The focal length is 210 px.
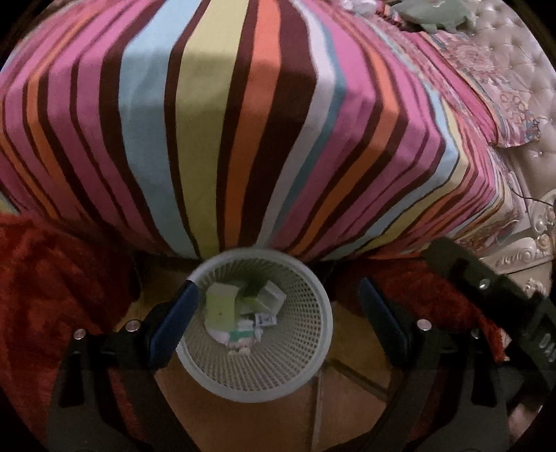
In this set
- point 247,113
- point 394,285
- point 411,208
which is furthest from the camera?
point 394,285

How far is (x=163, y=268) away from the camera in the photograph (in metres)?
0.457

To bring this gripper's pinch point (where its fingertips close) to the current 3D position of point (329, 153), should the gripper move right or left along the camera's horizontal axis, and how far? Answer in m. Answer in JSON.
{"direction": "right", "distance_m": 0.037}

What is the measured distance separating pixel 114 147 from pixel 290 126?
120mm

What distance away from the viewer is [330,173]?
165 mm

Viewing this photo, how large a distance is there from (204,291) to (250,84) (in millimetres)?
337

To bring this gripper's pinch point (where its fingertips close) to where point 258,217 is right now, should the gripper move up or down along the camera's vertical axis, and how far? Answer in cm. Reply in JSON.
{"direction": "up", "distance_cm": 4.4}

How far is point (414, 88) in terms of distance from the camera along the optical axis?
147 mm

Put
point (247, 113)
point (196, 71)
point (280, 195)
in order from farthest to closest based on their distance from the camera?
1. point (280, 195)
2. point (247, 113)
3. point (196, 71)

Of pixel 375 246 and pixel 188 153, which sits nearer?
pixel 188 153

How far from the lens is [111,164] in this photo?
0.117 metres

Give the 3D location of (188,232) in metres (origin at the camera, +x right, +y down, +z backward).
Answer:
(-0.101, 0.007, -0.226)

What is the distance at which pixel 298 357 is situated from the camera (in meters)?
0.333

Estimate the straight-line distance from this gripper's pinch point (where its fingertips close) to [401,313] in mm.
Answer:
77

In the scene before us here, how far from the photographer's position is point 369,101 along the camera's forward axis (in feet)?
0.379

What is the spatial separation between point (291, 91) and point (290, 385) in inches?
14.66

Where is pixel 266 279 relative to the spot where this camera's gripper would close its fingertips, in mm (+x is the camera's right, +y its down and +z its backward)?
(-22, 70, -280)

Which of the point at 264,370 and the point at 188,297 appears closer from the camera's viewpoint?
the point at 188,297

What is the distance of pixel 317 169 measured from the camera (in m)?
0.159

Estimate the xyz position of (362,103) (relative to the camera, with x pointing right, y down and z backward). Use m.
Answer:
(0.055, -0.080, -0.116)

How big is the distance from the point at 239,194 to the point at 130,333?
5.48 inches

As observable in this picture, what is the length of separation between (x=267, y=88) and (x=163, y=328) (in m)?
0.128

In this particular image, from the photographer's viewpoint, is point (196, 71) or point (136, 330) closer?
point (136, 330)

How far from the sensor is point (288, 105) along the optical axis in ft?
0.364

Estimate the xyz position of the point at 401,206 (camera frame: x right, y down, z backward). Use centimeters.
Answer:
(14.9, -2.4, -22.6)

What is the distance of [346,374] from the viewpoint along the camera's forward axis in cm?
38.6

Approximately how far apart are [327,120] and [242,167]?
0.225ft
